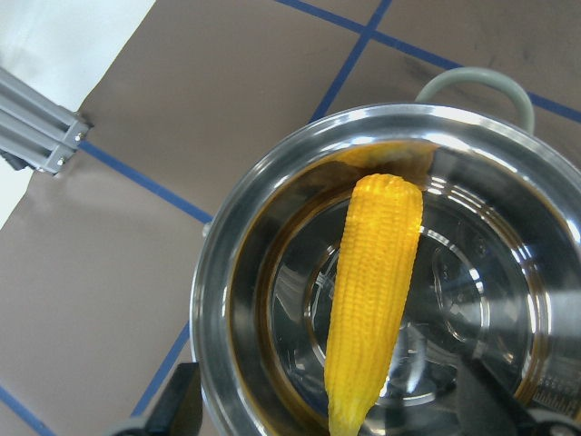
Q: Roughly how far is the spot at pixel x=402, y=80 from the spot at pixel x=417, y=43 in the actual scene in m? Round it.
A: 0.04 m
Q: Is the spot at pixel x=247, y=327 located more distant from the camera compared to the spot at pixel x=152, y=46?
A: Nope
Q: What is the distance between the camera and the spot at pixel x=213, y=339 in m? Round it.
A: 0.24 m
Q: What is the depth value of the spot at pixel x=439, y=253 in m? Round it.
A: 0.32 m
